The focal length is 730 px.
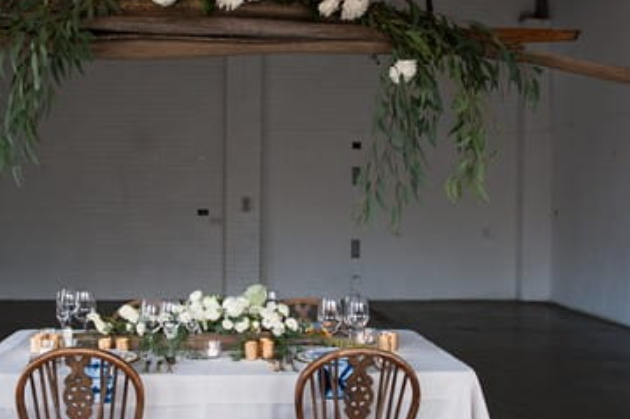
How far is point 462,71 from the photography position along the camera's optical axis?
235 centimetres

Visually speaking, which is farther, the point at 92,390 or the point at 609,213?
the point at 609,213

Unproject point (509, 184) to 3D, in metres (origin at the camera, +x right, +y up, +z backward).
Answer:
(2.66, 0.33, -10.41)

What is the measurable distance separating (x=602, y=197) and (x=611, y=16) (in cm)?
208

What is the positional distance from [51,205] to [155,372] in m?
7.48

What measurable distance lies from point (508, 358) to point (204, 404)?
14.9 ft

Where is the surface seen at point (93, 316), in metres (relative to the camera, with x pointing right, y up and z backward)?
(-0.88, -0.43, -2.87)

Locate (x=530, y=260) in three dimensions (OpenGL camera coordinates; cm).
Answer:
(292, -70, -1033)

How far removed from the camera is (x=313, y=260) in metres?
9.87

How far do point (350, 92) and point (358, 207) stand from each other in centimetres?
727

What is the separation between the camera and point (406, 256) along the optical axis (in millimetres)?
10112

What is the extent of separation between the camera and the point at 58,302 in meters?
3.01

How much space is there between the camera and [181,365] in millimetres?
2631

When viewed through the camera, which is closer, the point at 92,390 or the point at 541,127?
the point at 92,390

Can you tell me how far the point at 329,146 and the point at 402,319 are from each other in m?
2.69

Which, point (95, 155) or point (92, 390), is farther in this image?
point (95, 155)

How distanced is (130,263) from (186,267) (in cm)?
74

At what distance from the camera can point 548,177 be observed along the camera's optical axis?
10.4 m

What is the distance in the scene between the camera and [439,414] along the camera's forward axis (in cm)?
267

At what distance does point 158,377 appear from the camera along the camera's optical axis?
2.50 metres

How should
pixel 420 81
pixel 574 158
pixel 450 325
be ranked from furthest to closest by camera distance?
pixel 574 158, pixel 450 325, pixel 420 81

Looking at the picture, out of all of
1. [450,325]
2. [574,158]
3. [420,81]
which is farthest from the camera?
[574,158]

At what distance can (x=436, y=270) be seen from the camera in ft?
33.5
